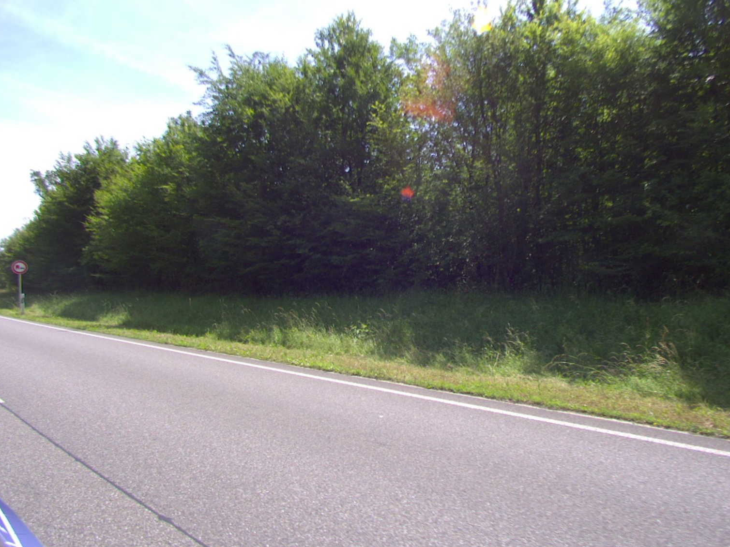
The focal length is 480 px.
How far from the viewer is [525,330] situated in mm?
10176

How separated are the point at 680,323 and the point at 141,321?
1767 centimetres

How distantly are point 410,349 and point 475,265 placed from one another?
688 centimetres

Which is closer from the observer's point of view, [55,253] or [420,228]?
[420,228]

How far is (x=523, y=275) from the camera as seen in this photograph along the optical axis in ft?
45.3

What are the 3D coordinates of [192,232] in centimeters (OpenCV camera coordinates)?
(-908, -211, 2583)

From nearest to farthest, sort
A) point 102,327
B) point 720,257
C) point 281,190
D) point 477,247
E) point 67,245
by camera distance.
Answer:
1. point 720,257
2. point 477,247
3. point 102,327
4. point 281,190
5. point 67,245

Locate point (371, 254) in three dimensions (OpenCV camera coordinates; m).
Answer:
(0.22, -0.62, 15.92)

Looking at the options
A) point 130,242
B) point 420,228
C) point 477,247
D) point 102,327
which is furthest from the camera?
point 130,242

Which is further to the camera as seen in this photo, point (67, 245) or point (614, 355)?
point (67, 245)

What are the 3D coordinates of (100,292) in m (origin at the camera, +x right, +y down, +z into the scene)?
(-17.72, 1.23, 33.19)

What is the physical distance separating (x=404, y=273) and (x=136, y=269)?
20681 millimetres

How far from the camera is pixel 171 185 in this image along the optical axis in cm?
2776

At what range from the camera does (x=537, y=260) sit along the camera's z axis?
13.9 meters

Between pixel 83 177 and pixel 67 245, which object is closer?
pixel 67 245

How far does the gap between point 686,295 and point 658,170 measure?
2811 mm

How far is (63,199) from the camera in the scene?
42.8 metres

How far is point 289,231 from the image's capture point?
21.1m

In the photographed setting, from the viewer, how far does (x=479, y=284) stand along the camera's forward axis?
14.8m

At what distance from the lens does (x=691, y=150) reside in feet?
35.0

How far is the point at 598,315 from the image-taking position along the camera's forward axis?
1013 cm

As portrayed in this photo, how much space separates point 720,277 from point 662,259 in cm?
117

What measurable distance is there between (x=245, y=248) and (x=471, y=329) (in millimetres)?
12718
